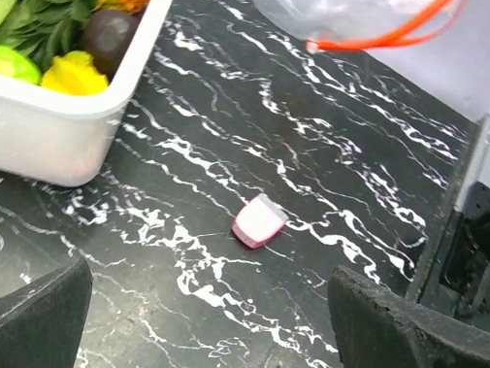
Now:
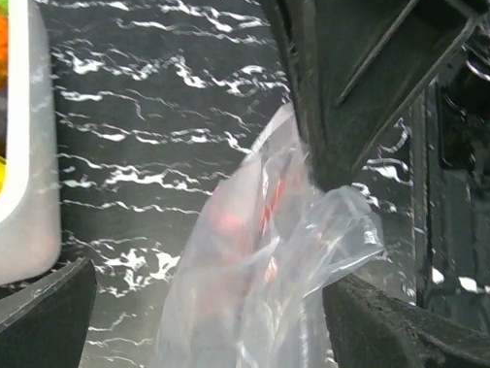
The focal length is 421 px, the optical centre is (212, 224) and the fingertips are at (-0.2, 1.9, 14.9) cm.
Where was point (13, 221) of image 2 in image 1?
[88, 123]
